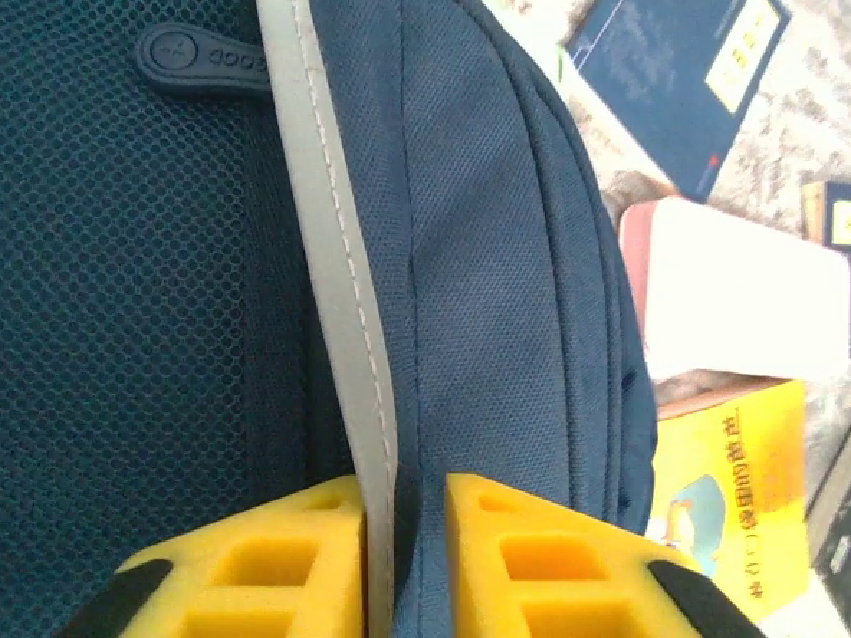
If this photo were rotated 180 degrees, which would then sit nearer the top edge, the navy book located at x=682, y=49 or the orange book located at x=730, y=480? the orange book
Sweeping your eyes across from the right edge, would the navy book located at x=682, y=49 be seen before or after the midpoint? before
